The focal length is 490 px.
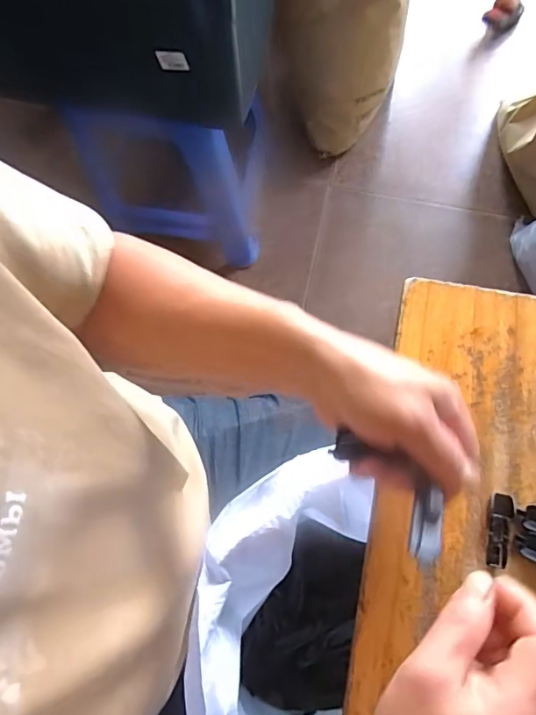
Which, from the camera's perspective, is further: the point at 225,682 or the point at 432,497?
the point at 225,682

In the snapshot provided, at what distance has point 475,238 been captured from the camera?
127.2 cm

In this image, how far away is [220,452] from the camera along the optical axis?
0.535 meters

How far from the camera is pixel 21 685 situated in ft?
0.790

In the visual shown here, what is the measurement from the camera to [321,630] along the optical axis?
0.621 meters

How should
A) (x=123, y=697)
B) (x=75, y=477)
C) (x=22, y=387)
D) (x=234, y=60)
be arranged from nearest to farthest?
1. (x=22, y=387)
2. (x=75, y=477)
3. (x=123, y=697)
4. (x=234, y=60)

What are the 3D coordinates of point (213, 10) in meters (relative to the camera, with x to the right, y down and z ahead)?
(-0.065, -0.444, 0.660)

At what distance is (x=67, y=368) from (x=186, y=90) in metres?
0.696

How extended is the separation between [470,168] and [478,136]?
12.6cm

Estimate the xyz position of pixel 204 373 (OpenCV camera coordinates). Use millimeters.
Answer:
(-44, 13, 370)

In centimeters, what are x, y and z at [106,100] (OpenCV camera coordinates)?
(-28.0, -45.6, 93.3)

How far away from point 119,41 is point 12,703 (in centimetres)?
80.0

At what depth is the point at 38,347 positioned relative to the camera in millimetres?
268

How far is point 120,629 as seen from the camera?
0.310 metres

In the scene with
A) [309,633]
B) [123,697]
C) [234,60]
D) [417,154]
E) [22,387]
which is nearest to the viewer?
[22,387]

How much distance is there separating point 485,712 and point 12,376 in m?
0.272

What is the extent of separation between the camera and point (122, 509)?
12.71 inches

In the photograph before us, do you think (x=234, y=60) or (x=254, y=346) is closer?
(x=254, y=346)

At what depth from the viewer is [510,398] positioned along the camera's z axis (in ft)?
1.191

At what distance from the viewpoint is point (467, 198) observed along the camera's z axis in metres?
1.278

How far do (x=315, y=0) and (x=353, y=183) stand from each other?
41.6 cm

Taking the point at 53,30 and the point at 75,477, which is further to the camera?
the point at 53,30

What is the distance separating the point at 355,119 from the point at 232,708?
4.279 feet
